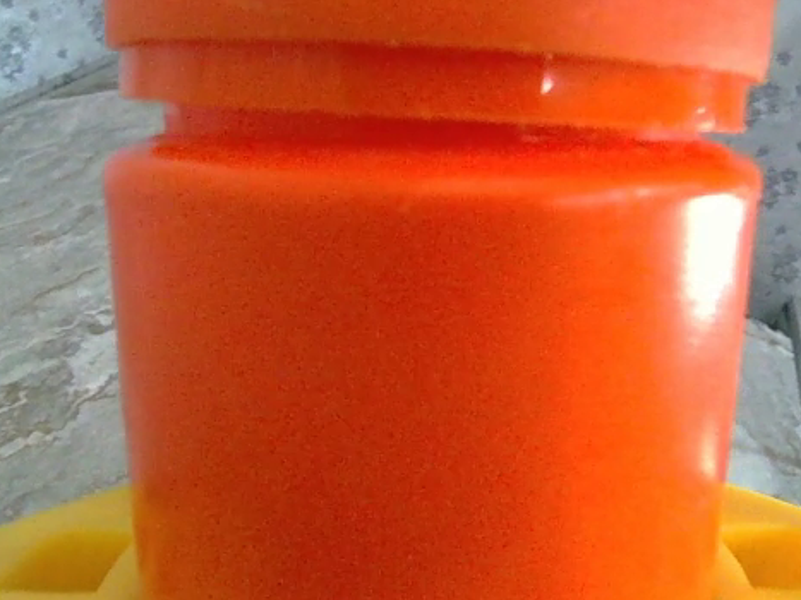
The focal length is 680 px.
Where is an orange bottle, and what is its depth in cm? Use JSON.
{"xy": [431, 230], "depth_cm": 4.2}
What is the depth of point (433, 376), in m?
0.045
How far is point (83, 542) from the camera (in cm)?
6.8
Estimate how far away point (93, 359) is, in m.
0.407
